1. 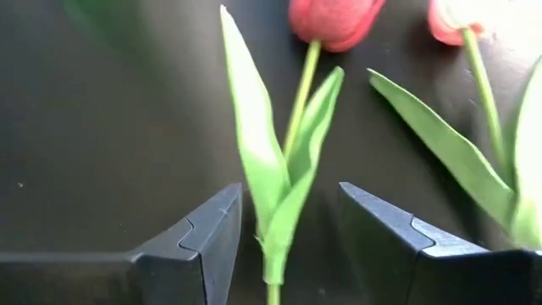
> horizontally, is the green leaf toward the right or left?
right
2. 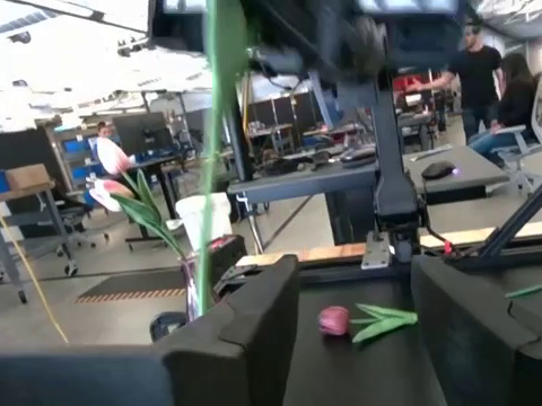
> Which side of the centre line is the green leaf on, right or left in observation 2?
right
